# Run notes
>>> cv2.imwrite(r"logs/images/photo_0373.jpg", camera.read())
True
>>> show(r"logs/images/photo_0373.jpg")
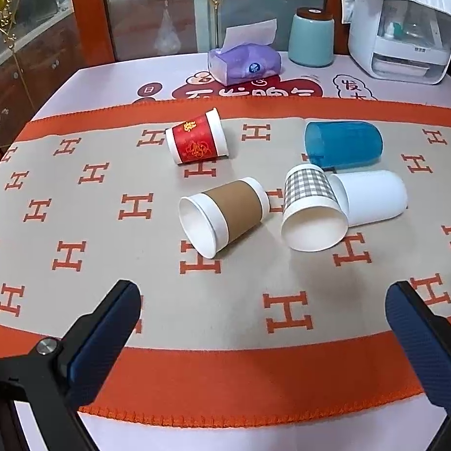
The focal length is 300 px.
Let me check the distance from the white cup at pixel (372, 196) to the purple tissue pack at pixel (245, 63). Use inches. 15.9
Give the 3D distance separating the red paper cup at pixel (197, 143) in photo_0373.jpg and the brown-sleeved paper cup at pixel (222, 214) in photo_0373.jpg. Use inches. 5.6
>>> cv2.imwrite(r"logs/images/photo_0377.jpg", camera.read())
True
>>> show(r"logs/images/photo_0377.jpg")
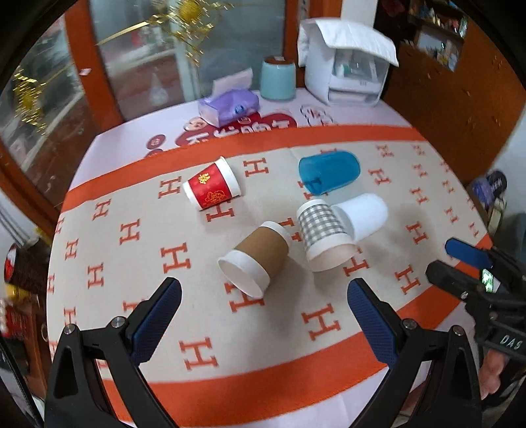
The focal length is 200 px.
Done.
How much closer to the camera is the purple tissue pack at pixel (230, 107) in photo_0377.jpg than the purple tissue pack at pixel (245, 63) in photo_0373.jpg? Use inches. 5.4
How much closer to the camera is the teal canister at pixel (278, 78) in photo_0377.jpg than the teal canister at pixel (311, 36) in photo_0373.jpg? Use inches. 5.4
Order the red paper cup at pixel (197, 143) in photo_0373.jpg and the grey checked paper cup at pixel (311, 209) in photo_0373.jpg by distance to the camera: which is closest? grey checked paper cup
